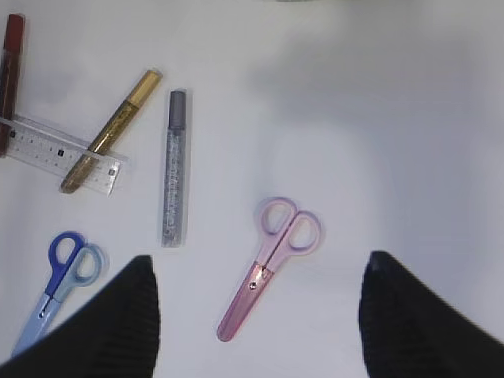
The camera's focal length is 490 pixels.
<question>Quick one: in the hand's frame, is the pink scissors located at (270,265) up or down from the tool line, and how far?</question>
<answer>Down by 160 mm</answer>
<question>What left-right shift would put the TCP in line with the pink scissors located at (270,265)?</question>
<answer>Right by 15 mm</answer>
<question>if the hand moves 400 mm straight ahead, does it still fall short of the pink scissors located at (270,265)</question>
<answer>Nope</answer>
